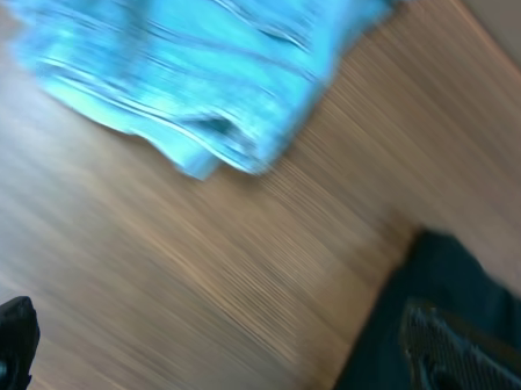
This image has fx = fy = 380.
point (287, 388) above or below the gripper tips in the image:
Below
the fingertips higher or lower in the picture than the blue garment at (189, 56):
Lower
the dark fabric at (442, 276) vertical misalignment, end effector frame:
Down by 16.6 centimeters
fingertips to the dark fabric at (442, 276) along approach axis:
21.2 centimeters
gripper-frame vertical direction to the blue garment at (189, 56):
Up
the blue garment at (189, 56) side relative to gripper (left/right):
Left
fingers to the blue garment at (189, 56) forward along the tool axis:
21.8 centimeters
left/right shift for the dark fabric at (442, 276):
Right by 21.1 centimeters
